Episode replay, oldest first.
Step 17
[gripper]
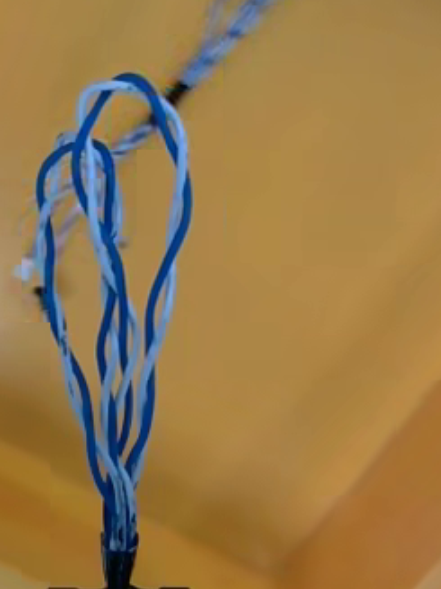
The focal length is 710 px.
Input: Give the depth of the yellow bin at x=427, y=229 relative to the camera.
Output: 12.0 inches
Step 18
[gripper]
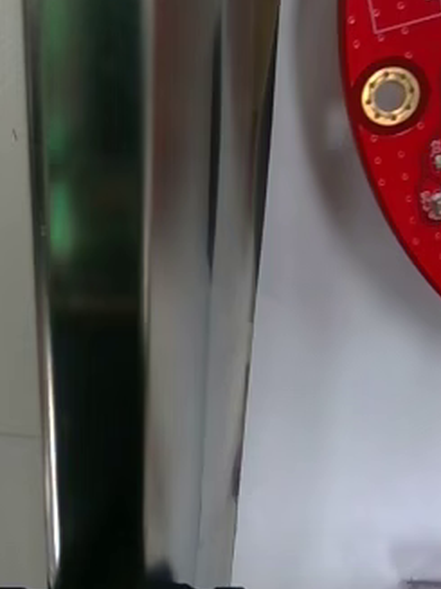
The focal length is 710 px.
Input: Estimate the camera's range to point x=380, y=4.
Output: 2.9 inches
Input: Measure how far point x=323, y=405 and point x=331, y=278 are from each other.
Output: 0.8 inches
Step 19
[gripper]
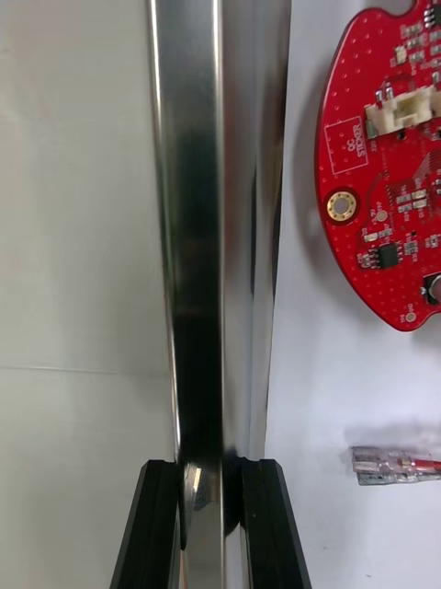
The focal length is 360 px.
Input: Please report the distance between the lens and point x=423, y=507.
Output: 8.6 inches
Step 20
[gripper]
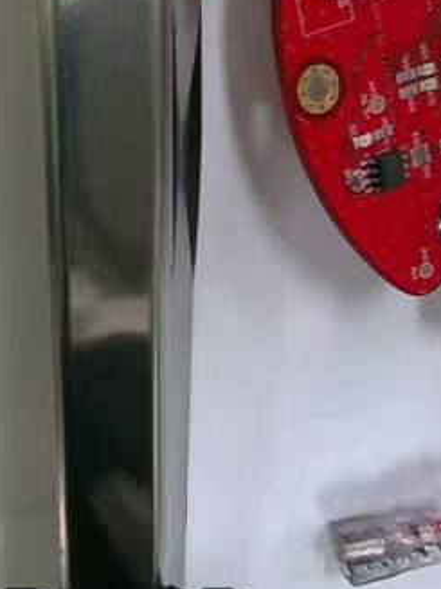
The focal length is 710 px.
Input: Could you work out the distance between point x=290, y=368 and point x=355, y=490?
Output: 1.2 inches
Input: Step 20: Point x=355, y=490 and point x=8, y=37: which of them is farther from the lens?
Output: Point x=355, y=490
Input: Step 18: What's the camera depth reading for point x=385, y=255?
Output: 3.8 inches
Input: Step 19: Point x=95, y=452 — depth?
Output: 9.1 inches
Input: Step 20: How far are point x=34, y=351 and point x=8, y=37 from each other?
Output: 1.9 inches
